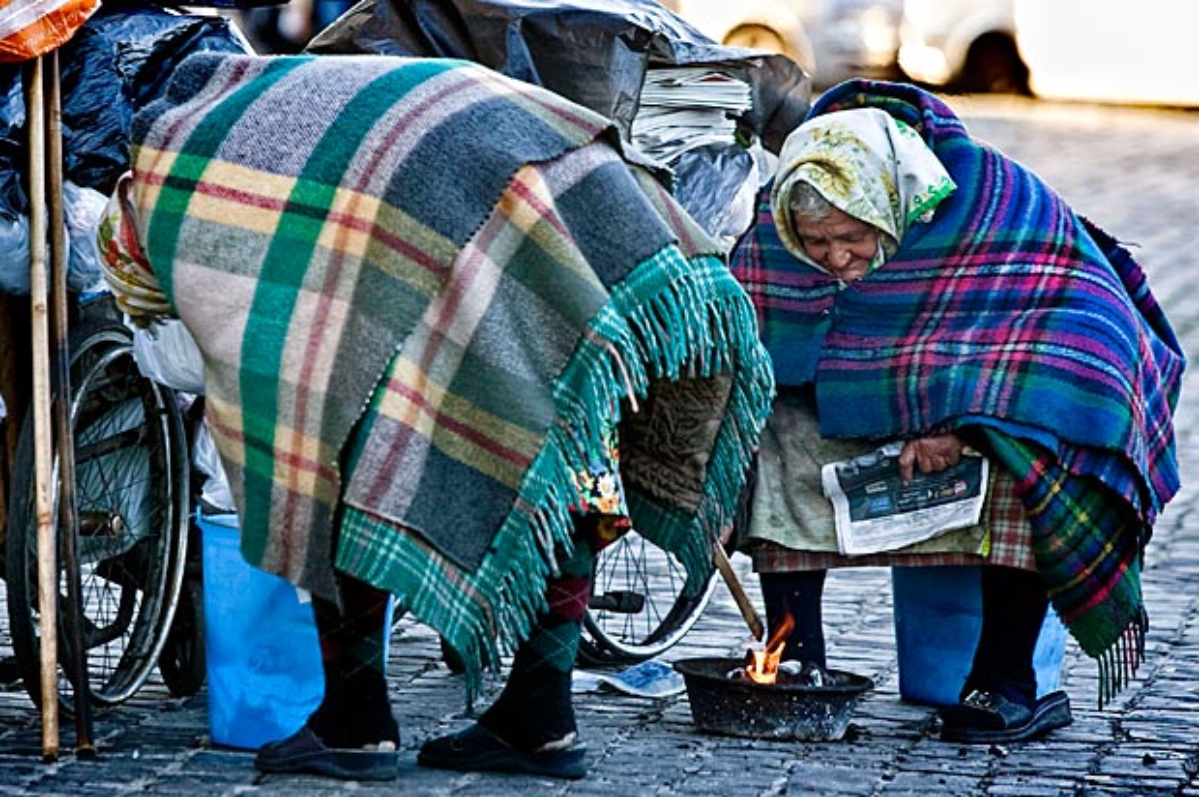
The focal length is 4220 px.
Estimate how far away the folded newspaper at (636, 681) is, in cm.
1093.1
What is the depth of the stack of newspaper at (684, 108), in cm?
1099.9
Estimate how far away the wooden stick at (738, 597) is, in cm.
1057.3
